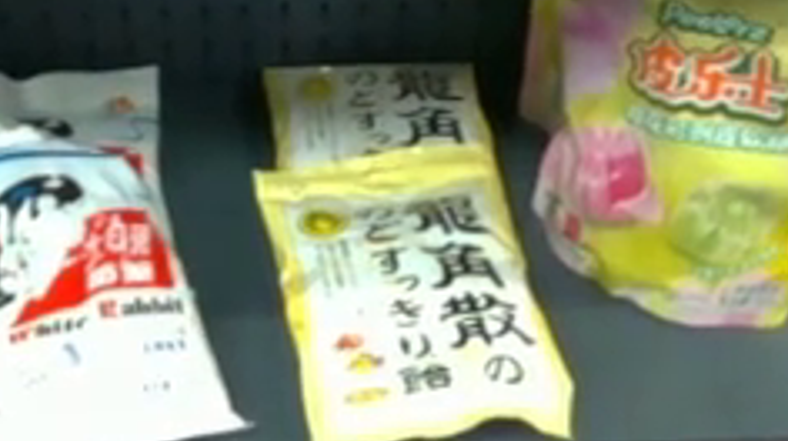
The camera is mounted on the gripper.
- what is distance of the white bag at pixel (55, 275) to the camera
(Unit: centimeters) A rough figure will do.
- 51 centimeters
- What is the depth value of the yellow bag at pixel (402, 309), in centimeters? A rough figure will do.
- 54 centimeters
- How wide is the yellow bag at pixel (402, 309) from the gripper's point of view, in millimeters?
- 120 millimeters
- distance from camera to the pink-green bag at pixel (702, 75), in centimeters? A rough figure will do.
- 50 centimeters
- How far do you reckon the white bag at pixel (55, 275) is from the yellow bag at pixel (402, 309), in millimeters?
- 167 millimeters
